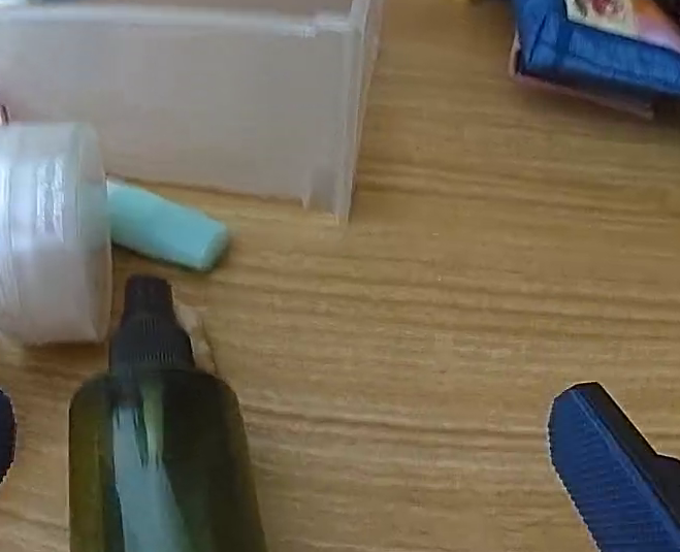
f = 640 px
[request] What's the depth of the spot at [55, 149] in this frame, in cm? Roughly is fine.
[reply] 15
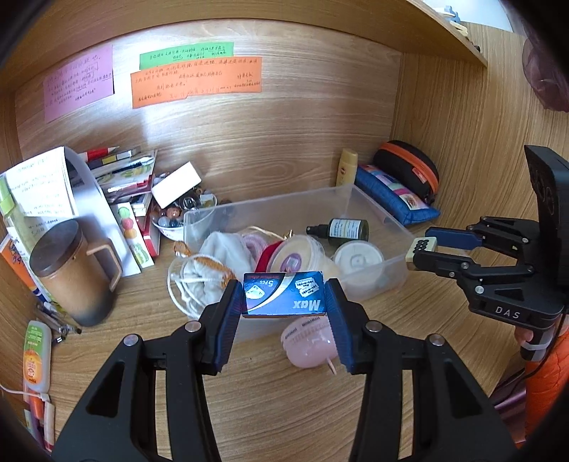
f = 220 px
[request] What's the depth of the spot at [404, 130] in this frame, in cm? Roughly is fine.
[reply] 40
